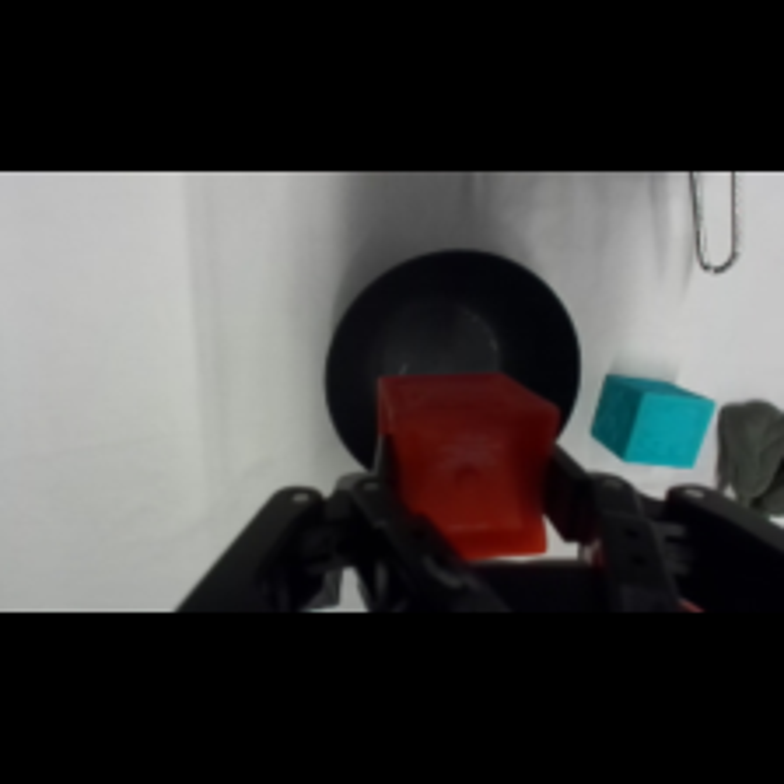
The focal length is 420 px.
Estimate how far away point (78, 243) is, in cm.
31.4
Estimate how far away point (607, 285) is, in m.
0.335
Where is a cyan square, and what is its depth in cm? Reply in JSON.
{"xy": [652, 421], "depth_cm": 31.5}
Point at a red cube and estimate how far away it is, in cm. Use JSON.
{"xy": [463, 460], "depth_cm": 13.5}
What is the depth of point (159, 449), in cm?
36.0
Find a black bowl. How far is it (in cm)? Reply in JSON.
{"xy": [453, 341], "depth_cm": 33.9}
